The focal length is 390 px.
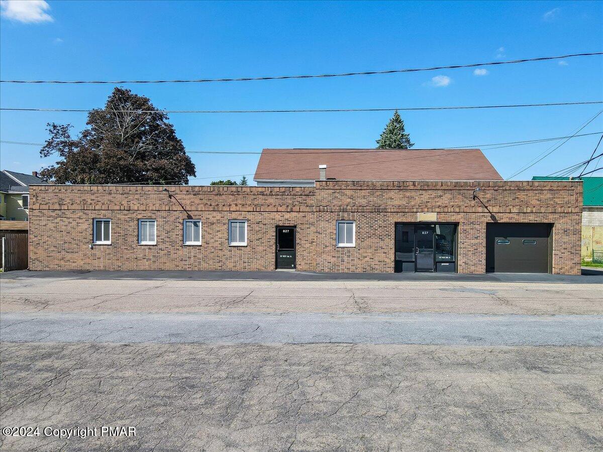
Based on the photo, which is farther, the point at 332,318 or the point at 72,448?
the point at 332,318

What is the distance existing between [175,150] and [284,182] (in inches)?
743

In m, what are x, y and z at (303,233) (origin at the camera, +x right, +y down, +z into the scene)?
(0.11, 0.36, 19.16)

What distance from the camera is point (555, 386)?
5066mm

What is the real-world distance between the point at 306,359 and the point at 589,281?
15733 millimetres

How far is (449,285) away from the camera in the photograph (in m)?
14.8

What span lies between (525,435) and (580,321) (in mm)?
6184

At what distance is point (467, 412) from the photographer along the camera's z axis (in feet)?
14.3

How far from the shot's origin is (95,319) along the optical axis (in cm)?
864

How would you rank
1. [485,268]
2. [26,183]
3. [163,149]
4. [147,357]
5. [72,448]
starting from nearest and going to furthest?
1. [72,448]
2. [147,357]
3. [485,268]
4. [163,149]
5. [26,183]

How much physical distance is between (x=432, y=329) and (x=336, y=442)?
4.62 metres

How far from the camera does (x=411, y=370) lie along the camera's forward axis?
560 cm

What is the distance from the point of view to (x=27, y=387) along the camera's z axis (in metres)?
5.02

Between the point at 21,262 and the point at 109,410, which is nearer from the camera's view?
the point at 109,410

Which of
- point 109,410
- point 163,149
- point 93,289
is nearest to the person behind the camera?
point 109,410

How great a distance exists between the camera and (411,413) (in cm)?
436

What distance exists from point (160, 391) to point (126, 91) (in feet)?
137

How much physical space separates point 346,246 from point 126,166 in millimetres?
26505

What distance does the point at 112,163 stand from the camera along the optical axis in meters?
35.6

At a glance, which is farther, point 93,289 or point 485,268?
point 485,268

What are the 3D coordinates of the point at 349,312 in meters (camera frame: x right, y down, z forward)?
(1.19, 2.14, 9.55)

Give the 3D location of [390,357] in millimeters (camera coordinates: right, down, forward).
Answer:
(1419, 2090, 6129)

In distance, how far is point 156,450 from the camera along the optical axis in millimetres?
3664
